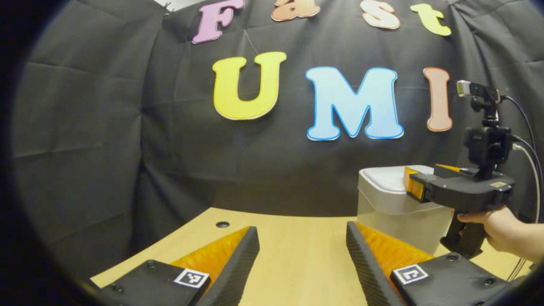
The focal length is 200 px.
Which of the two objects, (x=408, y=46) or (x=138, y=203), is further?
(x=138, y=203)

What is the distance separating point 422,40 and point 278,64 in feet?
2.422

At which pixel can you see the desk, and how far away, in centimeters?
[299, 258], 51.6 centimeters

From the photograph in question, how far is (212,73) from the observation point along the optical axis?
0.850 meters

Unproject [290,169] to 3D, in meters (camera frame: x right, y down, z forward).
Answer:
(0.077, 0.077, 0.804)

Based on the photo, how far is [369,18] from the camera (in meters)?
0.635

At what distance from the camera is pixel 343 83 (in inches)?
27.52

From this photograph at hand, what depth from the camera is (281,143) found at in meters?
0.802

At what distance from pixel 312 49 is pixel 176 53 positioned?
2.567ft

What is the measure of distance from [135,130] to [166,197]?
1.551ft

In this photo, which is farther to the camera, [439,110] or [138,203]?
[138,203]

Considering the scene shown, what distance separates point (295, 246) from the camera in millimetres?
592

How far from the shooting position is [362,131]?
2.304 feet

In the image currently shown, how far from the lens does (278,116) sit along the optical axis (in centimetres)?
79.5

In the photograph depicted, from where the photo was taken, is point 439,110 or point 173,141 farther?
point 173,141

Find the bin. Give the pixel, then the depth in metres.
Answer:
[397,215], 0.285 metres

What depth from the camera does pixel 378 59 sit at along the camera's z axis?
25.79 inches

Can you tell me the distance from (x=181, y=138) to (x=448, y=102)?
4.274ft

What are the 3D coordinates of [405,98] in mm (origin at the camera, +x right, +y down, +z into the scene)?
(553, -255, 641)
